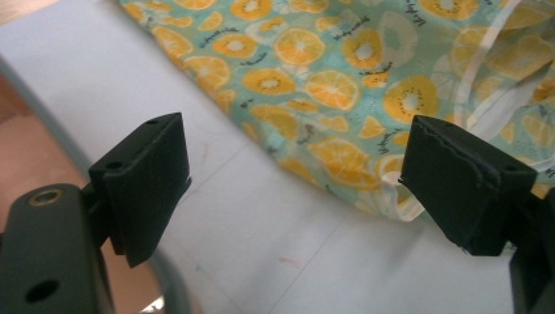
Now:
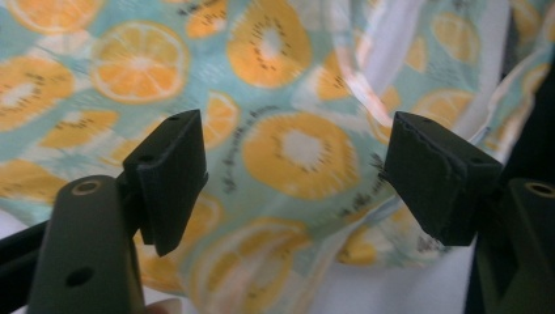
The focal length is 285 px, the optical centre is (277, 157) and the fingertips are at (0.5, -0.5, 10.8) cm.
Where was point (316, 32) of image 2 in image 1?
[444, 100]
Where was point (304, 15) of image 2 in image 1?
[439, 89]
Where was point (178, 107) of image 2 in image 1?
[347, 116]
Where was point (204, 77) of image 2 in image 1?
[366, 107]
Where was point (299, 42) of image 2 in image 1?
[430, 104]
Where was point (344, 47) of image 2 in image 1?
[460, 113]
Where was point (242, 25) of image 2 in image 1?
[396, 88]
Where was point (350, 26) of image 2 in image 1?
[467, 103]
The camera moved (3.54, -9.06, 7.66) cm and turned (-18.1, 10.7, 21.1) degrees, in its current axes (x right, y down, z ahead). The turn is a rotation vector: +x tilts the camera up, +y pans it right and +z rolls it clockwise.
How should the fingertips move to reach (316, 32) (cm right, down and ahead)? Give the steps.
Same point in image 1: (444, 100)
Lens distortion: small
Without the rotation = (444, 100) rotated by (18.1, -10.7, -21.1) degrees = (349, -46)
Disparity in y = -46 - 32 = -78 px
Pixels from centre = -46 - 157 = -203 px
Depth = (focal length * move down - pixels from centre * move ahead) / disparity = (285 * (-9.06) - (-203) * 7.66) / (-78) = (-2582.1 - (-1554.98)) / (-78) = -1027.12 / (-78) = 13.2 cm
Right of the camera = (x - centre x) * depth / focal length = (316 - 277) * 13.2 / 285 = 1.8 cm
Down from the camera = (y - centre y) * depth / focal length = (32 - 157) * 13.2 / 285 = -5.8 cm
Offset = (right, down, depth) - fingertips = (1.8, -5.8, 13.2) - (0.5, -0.5, 10.8) = (1.3, -5.3, 2.4) cm
Between the fingers? no
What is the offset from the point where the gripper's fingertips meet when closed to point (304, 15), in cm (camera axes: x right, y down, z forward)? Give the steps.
Same point in image 1: (439, 89)
Lens distortion: small
Without the rotation = (439, 89) rotated by (18.1, -10.7, -21.1) degrees = (341, -58)
Disparity in y = -58 - 15 = -73 px
Pixels from centre = -58 - 157 = -215 px
Depth = (focal length * move down - pixels from centre * move ahead) / disparity = (285 * (-9.06) - (-215) * 7.66) / (-73) = (-2582.1 - (-1646.9)) / (-73) = -935.2 / (-73) = 12.8 cm
Right of the camera = (x - centre x) * depth / focal length = (304 - 277) * 12.8 / 285 = 1.2 cm
Down from the camera = (y - centre y) * depth / focal length = (15 - 157) * 12.8 / 285 = -6.4 cm
Offset = (right, down, depth) - fingertips = (1.2, -6.4, 12.8) - (0.5, -0.5, 10.8) = (0.7, -5.9, 2.0) cm
Between the fingers? no
